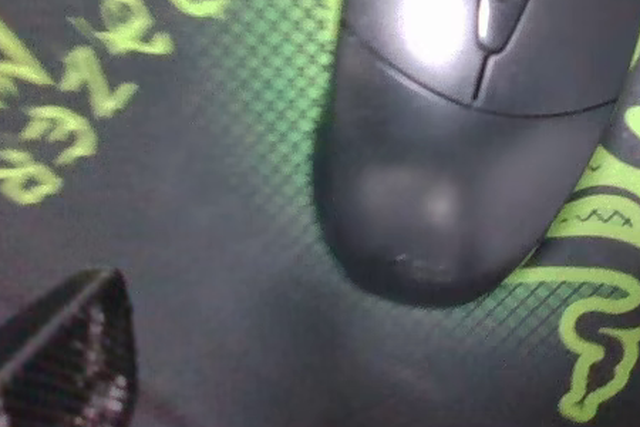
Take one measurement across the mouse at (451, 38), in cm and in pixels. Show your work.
True size ≈ 5.6 cm
Opposite edges: (342, 10), (623, 83)
Size in the image = sqrt((623 - 342)^2 + (83 - 10)^2) = 290 px
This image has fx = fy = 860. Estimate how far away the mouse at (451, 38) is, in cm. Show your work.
Distance = focal length * true size / size in the image = 860 * 5.6 / 290 = 16.6 cm
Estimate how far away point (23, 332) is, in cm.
10.2
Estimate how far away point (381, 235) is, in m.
0.18
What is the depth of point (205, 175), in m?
0.20
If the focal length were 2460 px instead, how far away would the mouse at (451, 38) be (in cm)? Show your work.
Distance = focal length * true size / size in the image = 2460 * 5.6 / 290 = 47.5 cm
